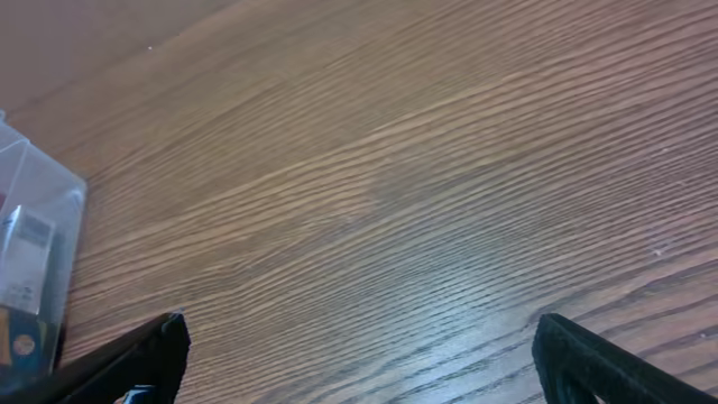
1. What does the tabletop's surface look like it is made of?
It looks like wood, or a wood-grain finish.
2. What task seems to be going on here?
No clear task can be made out, as the gripper is just held open over a mostly bare surface.
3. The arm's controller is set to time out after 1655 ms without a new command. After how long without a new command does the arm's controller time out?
1655 ms
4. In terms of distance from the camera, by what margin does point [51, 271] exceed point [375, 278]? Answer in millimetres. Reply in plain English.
83 millimeters, approximately.
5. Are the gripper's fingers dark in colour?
Yes, they are black.
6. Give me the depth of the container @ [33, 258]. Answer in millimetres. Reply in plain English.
293 millimeters from the camera.
